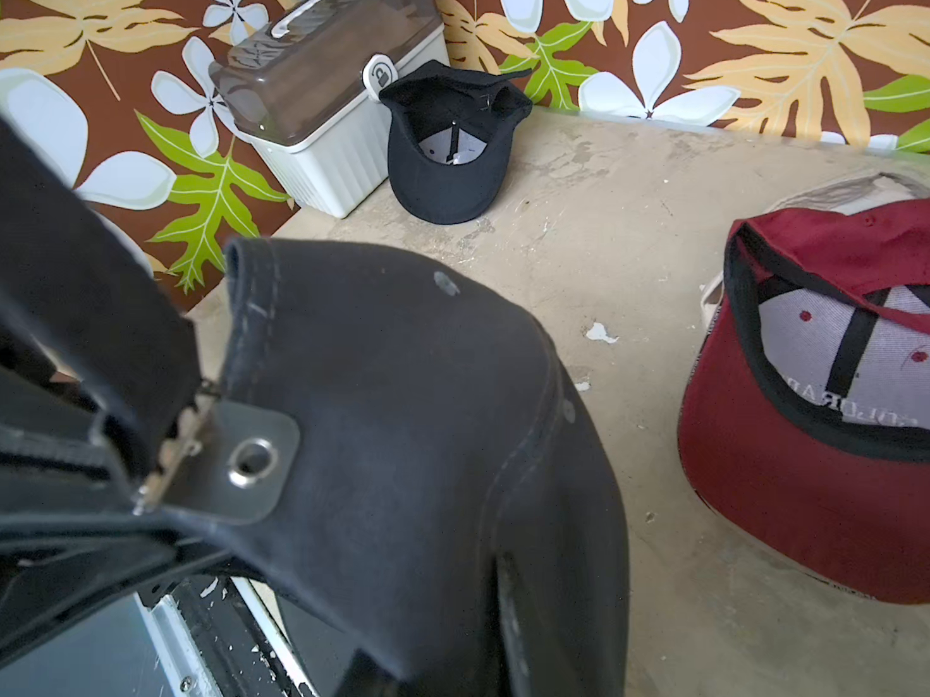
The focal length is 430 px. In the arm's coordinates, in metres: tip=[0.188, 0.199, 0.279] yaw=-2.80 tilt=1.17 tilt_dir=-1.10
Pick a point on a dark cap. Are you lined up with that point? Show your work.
Dark cap: pixel (406, 419)
Going straight down, the gripper lands at: (564, 669)
Gap right in the image ≈ 0.000 m
Gap up in the image ≈ 0.021 m
Image right, in the arm's axes = (cos(yaw), sin(yaw)) = (cos(-2.80), sin(-2.80)) = (-0.942, -0.335)
Image up, in the arm's axes = (-sin(yaw), cos(yaw)) = (0.335, -0.942)
Move = gap right · image right + gap up · image up = 0.000 · (-0.942, -0.335) + 0.021 · (0.335, -0.942) = (0.007, -0.020) m
Target = tip + move = (0.188, 0.199) + (0.007, -0.020) = (0.195, 0.179) m
Length of the move = √(0.007² + (-0.020)²) = 0.021 m
Lined up (within 0.02 m)? 0.021 ≥ 0.02, so no
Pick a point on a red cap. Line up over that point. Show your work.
Red cap: pixel (864, 519)
Going straight down, the gripper lands at: (564, 669)
Gap right in the image ≈ 0.190 m
Gap up in the image ≈ 0.064 m
Image right, in the arm's axes = (cos(yaw), sin(yaw)) = (cos(-2.80), sin(-2.80)) = (-0.942, -0.335)
Image up, in the arm's axes = (-sin(yaw), cos(yaw)) = (0.335, -0.942)
Move = gap right · image right + gap up · image up = 0.190 · (-0.942, -0.335) + 0.064 · (0.335, -0.942) = (-0.158, -0.124) m
Target = tip + move = (0.188, 0.199) + (-0.158, -0.124) = (0.030, 0.075) m
Length of the move = √((-0.158)² + (-0.124)²) = 0.201 m
Already lined up (within 0.02 m)? 0.201 ≥ 0.02, so no
